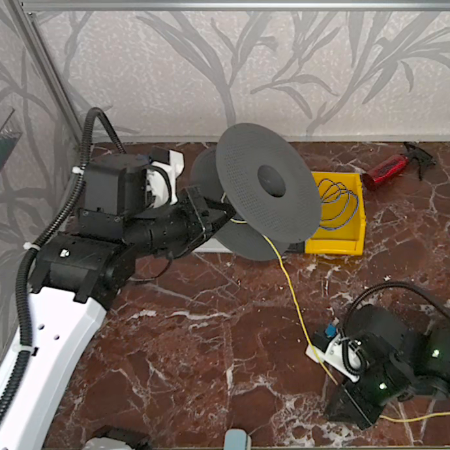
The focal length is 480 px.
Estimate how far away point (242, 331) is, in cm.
91.4
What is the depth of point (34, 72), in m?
1.065
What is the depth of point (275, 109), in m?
1.211
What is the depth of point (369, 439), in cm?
79.9
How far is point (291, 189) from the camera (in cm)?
72.9
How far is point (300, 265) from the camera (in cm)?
100.8
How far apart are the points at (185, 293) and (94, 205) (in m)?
0.492
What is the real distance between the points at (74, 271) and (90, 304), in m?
0.037
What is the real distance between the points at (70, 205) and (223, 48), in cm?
64.6
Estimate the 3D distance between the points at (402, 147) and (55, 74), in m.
0.841
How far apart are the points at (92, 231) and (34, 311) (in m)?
0.104
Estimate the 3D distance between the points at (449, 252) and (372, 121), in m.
0.395
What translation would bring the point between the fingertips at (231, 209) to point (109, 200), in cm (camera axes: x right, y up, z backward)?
-10.6, 2.1, 19.2
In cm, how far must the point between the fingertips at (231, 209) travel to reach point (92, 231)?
22.2
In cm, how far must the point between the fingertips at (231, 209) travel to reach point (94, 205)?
22.6
